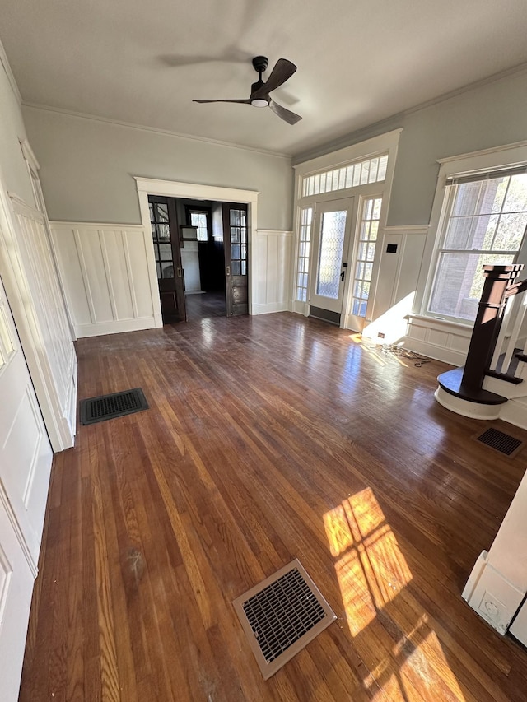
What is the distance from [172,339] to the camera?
4570mm

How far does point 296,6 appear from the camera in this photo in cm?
213

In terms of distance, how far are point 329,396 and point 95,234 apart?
426cm

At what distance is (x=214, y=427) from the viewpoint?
2381 mm

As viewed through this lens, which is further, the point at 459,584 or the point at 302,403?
the point at 302,403

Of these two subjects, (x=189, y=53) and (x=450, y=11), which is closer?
(x=450, y=11)

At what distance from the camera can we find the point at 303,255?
5.96 metres

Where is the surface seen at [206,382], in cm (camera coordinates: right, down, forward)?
(-65, 35, 316)

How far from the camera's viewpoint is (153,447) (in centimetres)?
214

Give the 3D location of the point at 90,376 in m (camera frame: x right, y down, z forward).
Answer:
(-2.02, 0.30, 3.28)

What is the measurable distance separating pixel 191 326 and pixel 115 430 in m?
3.19

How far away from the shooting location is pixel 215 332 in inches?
195

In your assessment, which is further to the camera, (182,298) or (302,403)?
(182,298)

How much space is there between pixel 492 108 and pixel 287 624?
4757 mm

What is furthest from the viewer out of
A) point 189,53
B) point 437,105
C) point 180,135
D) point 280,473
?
point 180,135

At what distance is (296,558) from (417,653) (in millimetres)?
551

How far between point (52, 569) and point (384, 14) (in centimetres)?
423

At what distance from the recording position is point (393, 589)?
1275 millimetres

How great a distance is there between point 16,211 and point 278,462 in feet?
8.26

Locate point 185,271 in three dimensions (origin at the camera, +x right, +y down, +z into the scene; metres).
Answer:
(-2.32, -2.38, 8.35)

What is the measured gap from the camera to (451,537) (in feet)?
4.92

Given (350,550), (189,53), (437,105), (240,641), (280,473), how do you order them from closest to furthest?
1. (240,641)
2. (350,550)
3. (280,473)
4. (189,53)
5. (437,105)

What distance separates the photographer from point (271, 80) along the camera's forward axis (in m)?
2.55
